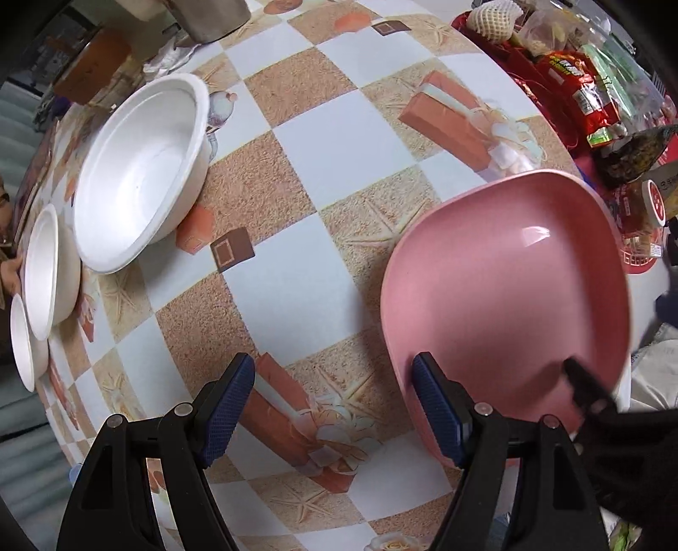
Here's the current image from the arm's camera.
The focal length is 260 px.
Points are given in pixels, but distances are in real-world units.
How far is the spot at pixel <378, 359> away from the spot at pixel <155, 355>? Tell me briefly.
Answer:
Somewhere around 15.3 centimeters.
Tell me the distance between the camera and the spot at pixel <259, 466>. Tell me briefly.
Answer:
It's roughly 14.2 centimeters from the lens.
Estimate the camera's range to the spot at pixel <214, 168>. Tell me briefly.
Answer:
14.6 centimeters or so.
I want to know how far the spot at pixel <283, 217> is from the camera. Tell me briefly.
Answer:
Somewhere near 14.0 centimeters.
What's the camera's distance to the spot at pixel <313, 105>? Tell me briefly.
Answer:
Around 13.7 centimeters.
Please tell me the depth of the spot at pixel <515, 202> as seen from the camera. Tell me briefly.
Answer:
The depth is 10.7 centimeters.
